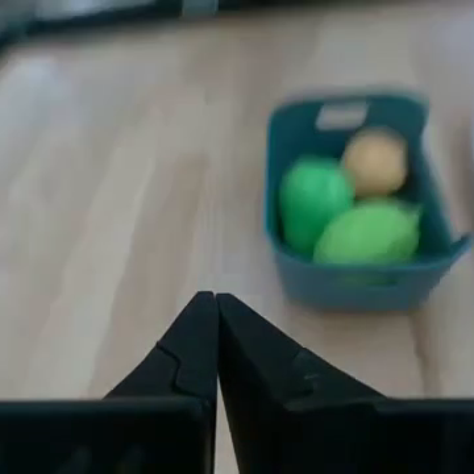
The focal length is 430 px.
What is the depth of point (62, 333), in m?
0.288
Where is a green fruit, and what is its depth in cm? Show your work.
Location: (315, 191)
Edges: (283, 179), (331, 218)
Apparent size = √((331 − 283)² + (218 − 179)²) = 62 px
True size ≈ 4.1 cm
Depth = focal length × true size / apparent size = 430 × 4.1 / 62 = 28.4 cm
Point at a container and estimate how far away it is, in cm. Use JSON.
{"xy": [315, 124], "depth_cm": 29.4}
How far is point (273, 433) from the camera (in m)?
0.063
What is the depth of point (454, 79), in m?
0.383
